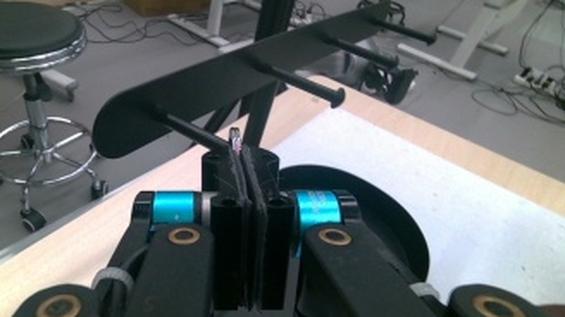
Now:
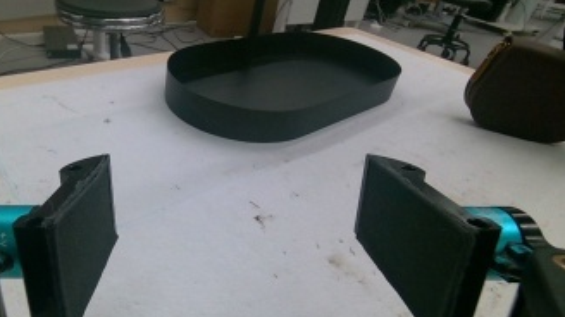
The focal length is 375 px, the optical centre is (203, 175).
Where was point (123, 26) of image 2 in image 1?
[37, 65]
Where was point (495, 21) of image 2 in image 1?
out of view
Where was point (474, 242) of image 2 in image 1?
on the gripper
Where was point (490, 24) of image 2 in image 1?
out of view
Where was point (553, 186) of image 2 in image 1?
out of view
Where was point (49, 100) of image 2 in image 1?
out of view
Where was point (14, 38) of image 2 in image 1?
out of view
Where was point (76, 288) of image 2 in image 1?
on the gripper
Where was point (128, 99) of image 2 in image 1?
out of view
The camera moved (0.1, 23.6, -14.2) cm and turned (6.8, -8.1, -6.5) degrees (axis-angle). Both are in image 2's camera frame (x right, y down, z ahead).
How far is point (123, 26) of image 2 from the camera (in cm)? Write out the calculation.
Same point in image 1: (37, 65)
Lens distortion: small
Corrected for the turn = (37, 65) rotated by (-6.8, 8.1, 6.5) degrees = (111, 102)
Shift in y = 102 − 26 = 76 px
Pixels from centre = 102 − 175 = -73 px
Depth = (focal length × move down − pixels from centre × move ahead) ÷ shift = (375 × 23.6 − (-73) × (-14.2)) ÷ 76 = (8850 − 1036.6) ÷ 76 = 7813.4 ÷ 76 = 102.8 cm
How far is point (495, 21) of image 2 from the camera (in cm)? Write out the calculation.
Same point in image 1: out of view, so can't triangulate
Depth ≈ 354.6 cm
